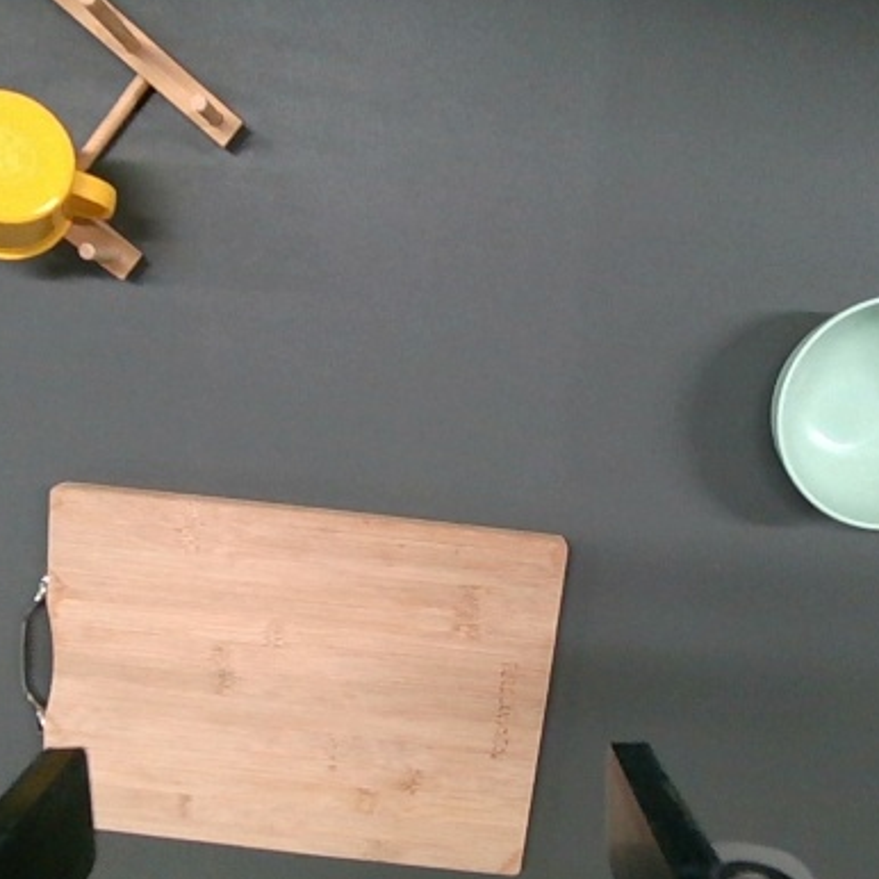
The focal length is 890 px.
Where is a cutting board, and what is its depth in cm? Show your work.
Pixel: (297, 679)
Opposite edges: (54, 652), (543, 707)
Size in pixels = √((543 − 54)² + (707 − 652)²) = 492 px
True size ≈ 32.5 cm
Distance = focal length × true size / size in pixels = 890 × 32.5 / 492 = 58.8 cm
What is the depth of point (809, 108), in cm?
52.2
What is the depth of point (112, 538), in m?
0.566
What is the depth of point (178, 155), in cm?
53.6
